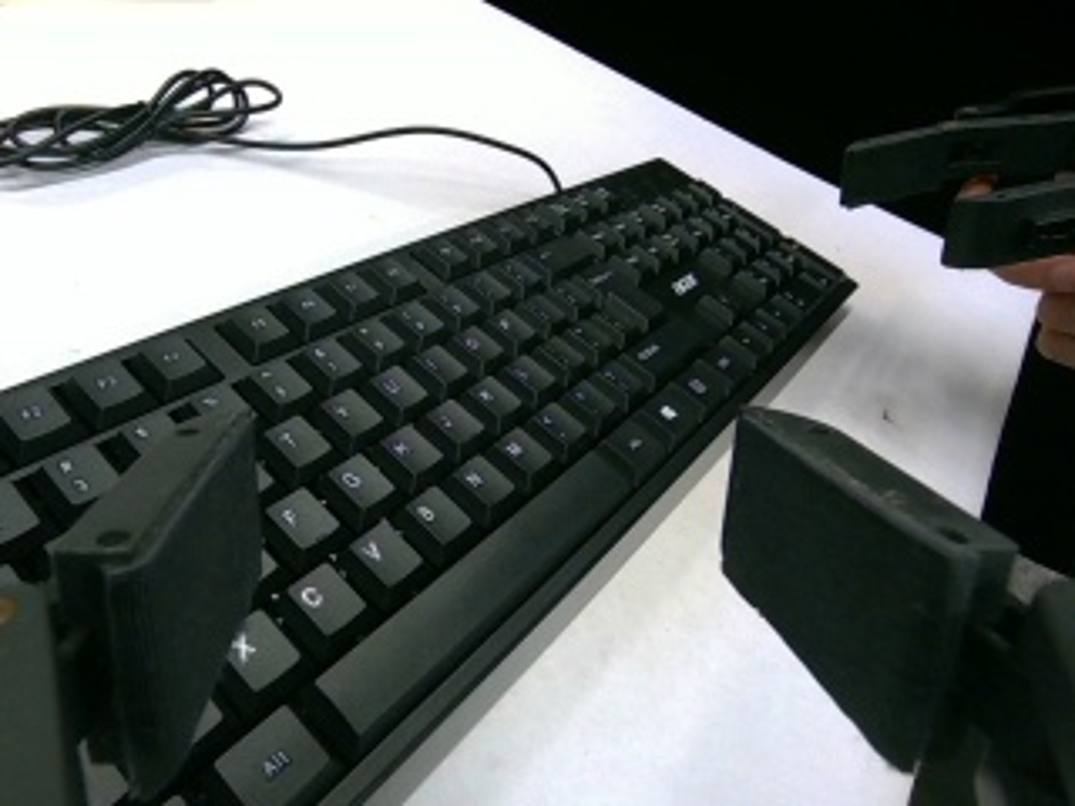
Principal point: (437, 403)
Express the location of the space bar relative to the camera as a 3D vector in mm, with the axes being x right, y down, z forward.
=> (-11, 58, 154)
